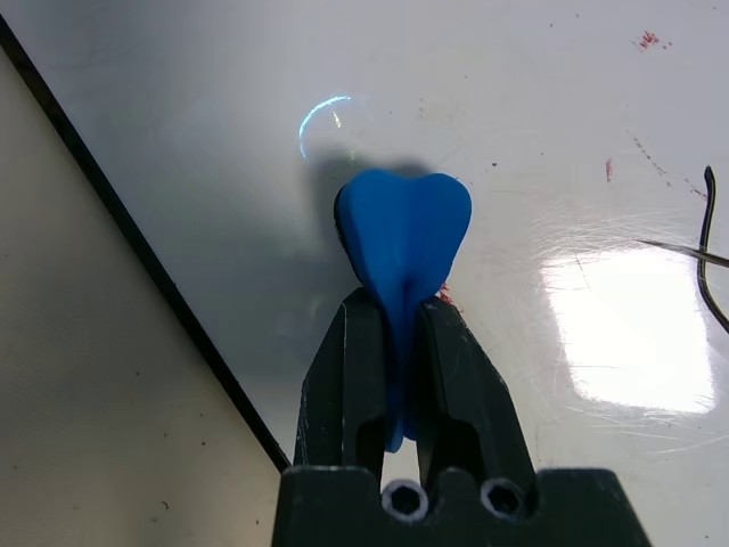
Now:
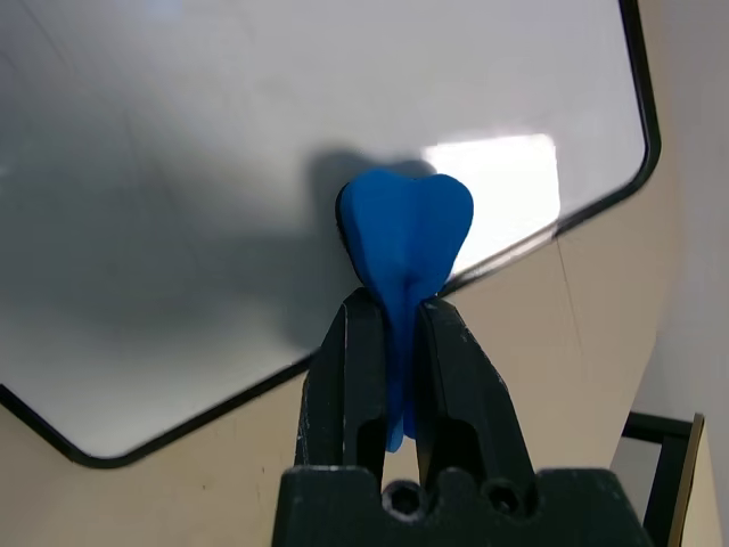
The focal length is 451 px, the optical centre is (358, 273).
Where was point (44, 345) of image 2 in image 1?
out of view
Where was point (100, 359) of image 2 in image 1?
out of view
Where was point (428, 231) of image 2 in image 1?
moved
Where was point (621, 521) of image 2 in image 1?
on the gripper
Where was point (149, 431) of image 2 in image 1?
out of view
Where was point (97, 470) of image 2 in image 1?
out of view
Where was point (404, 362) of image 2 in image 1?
moved
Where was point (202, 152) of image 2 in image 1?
[588, 455]
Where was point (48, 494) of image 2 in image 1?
out of view
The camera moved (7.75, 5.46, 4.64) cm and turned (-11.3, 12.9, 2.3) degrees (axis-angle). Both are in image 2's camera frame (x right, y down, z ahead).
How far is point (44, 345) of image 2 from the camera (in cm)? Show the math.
Match in image 1: out of view, so can't triangulate
Estimated depth: about 11.9 cm
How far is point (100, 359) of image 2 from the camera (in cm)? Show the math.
Match in image 1: out of view, so can't triangulate
Estimated depth: about 12.5 cm
